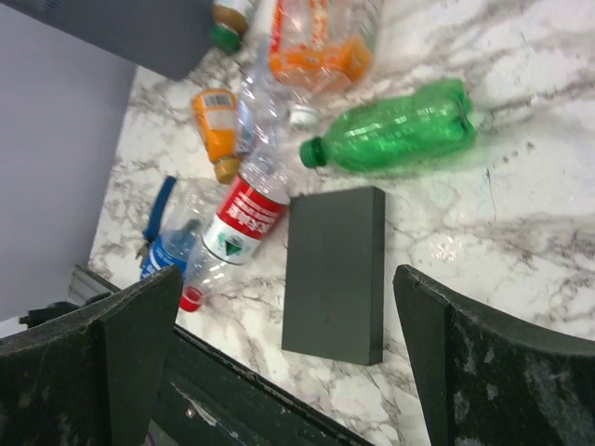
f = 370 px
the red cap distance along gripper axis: 139 millimetres
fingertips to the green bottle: 197 millimetres
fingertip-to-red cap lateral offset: Left 128 millimetres
